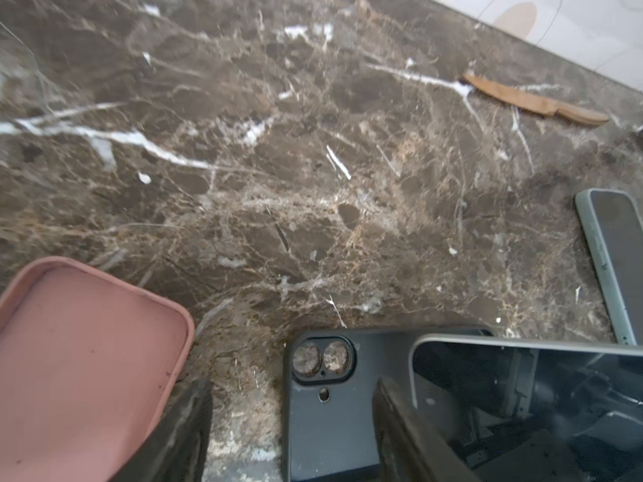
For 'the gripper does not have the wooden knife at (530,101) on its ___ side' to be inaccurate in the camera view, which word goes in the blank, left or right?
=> right
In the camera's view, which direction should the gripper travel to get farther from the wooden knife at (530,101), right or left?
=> left
